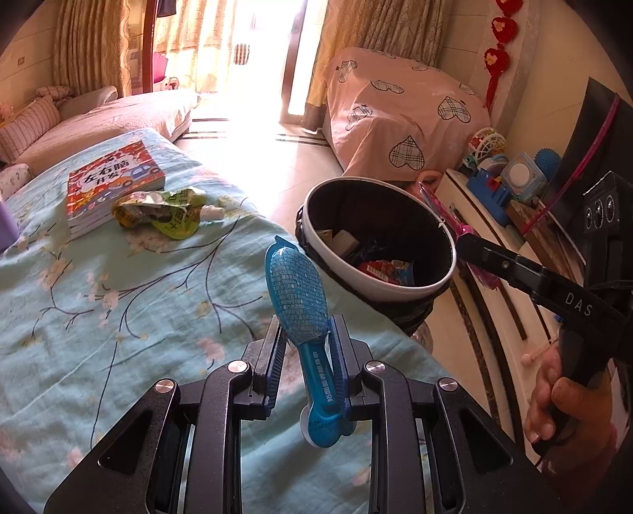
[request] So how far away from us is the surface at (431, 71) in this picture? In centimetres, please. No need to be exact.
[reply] About 110 centimetres.
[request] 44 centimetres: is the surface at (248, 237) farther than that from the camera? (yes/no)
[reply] No.
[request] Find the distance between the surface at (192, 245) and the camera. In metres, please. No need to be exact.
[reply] The surface at (192, 245) sits about 0.24 metres away.
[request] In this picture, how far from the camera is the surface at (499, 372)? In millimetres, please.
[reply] The camera is 663 millimetres from the surface at (499, 372).
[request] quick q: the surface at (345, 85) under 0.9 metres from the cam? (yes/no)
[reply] No.
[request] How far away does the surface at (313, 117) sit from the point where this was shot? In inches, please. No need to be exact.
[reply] 71 inches, roughly.
